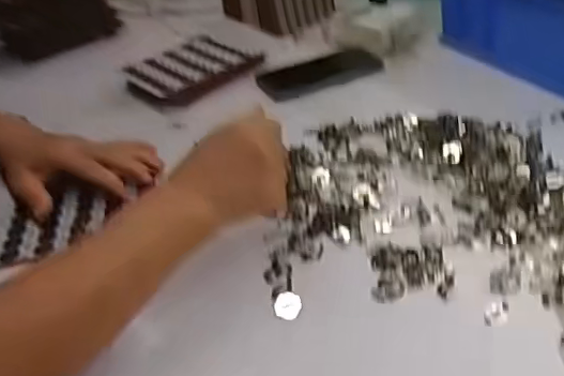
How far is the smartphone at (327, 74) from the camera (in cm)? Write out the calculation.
Edges: (262, 90), (378, 56)
Real span across the line of sight ≈ 16.2 cm
Span in pixels = sqrt((378 - 262)^2 + (90 - 56)^2) = 121 px
Focal length ≈ 610 px
Distance = focal length * real span / span in pixels = 610 * 16.2 / 121 = 81.7 cm
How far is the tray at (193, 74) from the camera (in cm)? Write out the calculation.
Edges: (149, 101), (261, 53)
Real span across the line of sight ≈ 16.3 cm
Span in pixels = sqrt((261 - 149)^2 + (101 - 53)^2) = 122 px
Distance = focal length * real span / span in pixels = 610 * 16.3 / 122 = 81.5 cm
